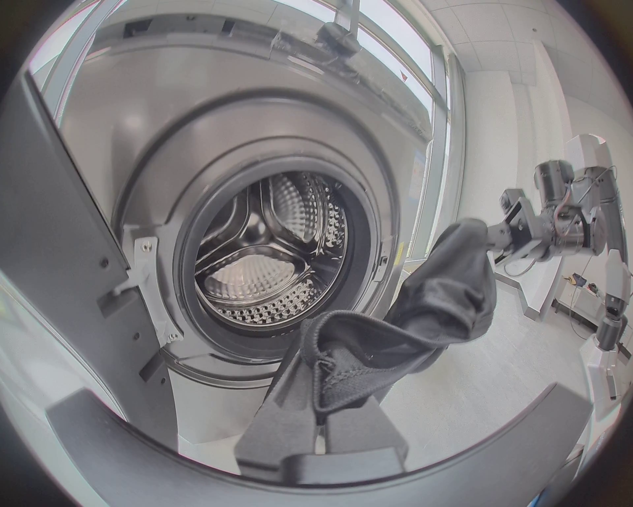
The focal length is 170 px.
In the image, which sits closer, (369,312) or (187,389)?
(187,389)

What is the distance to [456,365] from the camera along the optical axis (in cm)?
54.8

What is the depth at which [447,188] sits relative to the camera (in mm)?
1581

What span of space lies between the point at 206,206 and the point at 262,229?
332 mm

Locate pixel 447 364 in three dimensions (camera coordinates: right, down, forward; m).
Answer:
(0.586, 0.496, 0.559)

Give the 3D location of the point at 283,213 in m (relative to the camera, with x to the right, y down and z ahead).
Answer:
(-0.095, -0.116, 0.494)

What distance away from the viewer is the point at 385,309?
42.6 cm

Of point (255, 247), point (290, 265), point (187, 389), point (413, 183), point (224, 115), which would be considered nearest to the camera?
point (224, 115)

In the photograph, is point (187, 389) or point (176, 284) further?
point (187, 389)

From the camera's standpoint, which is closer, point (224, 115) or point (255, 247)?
point (224, 115)

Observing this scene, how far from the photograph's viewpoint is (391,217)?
0.315m

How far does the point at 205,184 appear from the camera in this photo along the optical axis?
0.138 m

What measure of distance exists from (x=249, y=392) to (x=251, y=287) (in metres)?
0.310

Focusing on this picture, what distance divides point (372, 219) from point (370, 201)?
0.032 meters

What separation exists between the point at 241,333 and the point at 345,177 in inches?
11.90

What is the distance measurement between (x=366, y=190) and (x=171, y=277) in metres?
0.282

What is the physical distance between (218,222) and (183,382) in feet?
1.154

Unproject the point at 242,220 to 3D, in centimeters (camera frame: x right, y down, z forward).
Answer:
(-19.1, -8.5, 42.4)

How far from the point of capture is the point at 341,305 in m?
0.348

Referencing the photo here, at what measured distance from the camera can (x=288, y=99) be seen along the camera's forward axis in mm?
145

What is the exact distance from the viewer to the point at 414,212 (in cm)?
35.2

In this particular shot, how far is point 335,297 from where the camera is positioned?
0.371 meters

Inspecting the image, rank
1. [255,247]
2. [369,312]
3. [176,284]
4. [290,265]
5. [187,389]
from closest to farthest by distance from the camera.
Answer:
[176,284] → [187,389] → [369,312] → [255,247] → [290,265]
